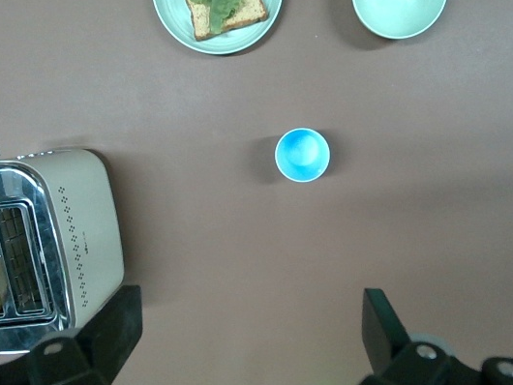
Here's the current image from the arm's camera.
displacement to the sky-blue cup at (303, 151), fingertip origin, gripper axes
I need it in mm.
52 mm to the right / 50 mm up / 442 mm forward
Is the toaster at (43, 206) leftward or rightward of the gripper?
left
Along the approach axis only, how far from the fingertips to the toaster, in mm?
approx. 284 mm
